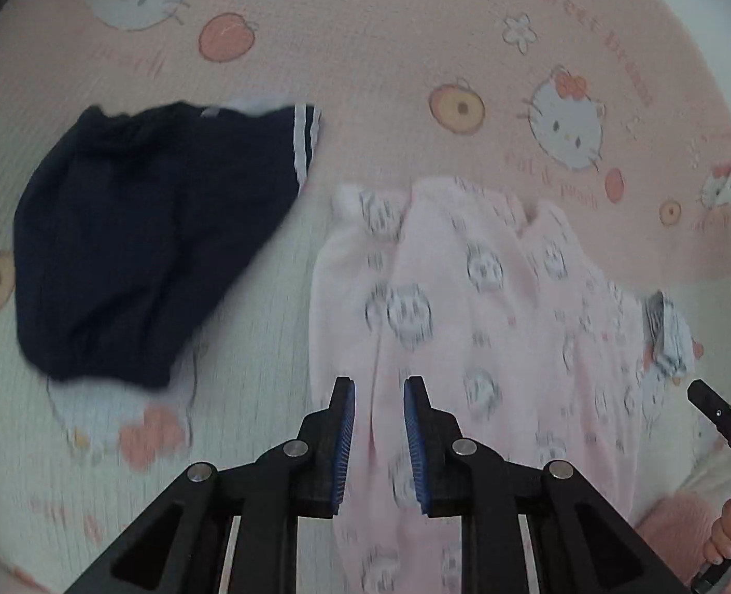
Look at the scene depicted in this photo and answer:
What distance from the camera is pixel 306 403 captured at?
192 mm

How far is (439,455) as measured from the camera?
0.228 ft

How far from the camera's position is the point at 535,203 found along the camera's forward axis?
0.303 meters

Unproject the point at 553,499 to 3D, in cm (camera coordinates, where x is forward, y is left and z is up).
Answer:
(4.8, -3.9, -4.2)

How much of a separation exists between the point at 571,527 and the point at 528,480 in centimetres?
1.8

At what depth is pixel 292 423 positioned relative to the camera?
0.185 meters

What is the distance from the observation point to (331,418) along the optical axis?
0.082 metres

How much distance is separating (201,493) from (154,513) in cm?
1.3

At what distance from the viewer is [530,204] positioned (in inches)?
11.87

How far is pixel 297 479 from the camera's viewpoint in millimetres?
61

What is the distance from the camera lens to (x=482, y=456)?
64 mm

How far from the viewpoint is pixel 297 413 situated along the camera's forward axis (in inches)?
7.42

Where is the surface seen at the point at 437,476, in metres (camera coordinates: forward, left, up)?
(0.064, -0.016, -0.041)

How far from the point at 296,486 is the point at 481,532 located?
40 millimetres

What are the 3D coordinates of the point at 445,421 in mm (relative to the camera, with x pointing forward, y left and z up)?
(82, -22, -35)
